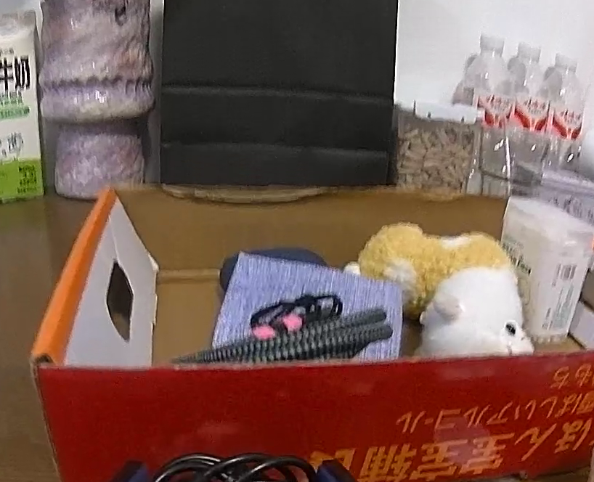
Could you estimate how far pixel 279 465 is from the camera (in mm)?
143

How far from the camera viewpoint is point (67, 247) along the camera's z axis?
457mm

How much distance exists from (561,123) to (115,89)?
588 millimetres

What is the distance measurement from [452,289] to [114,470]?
0.664 feet

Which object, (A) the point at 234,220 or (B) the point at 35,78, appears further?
(B) the point at 35,78

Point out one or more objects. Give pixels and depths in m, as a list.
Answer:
- plush toy (464, 289): 0.291 m
- red cardboard box (384, 427): 0.179 m
- blue cloth (267, 282): 0.311 m
- white container (547, 268): 0.320 m

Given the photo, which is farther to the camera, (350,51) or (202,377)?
(350,51)

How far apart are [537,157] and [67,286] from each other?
25.81 inches

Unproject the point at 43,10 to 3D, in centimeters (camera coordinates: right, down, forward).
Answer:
(-27.7, -27.8, 53.6)

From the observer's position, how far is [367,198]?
1.316 ft

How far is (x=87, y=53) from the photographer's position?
0.540 m

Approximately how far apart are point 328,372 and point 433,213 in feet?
0.888

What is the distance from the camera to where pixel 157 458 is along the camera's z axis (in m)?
0.166

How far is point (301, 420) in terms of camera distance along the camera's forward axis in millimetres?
170

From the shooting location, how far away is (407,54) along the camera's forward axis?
2.306 ft

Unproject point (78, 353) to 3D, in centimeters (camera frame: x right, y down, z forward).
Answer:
(-7.7, 3.8, 17.8)

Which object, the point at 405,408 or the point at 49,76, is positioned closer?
the point at 405,408

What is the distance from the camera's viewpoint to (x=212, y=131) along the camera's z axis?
598 mm
